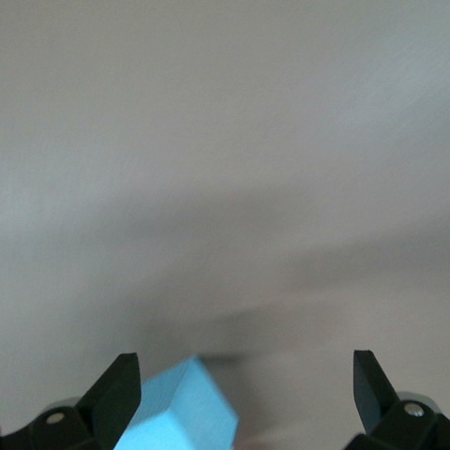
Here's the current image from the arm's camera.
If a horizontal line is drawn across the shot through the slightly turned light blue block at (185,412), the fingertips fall above it.
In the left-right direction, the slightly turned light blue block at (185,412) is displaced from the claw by 43 mm left.
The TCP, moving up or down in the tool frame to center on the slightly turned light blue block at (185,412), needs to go 64 mm down.
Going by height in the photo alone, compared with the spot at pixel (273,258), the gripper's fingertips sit lower.
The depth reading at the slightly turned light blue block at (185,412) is 226 mm.
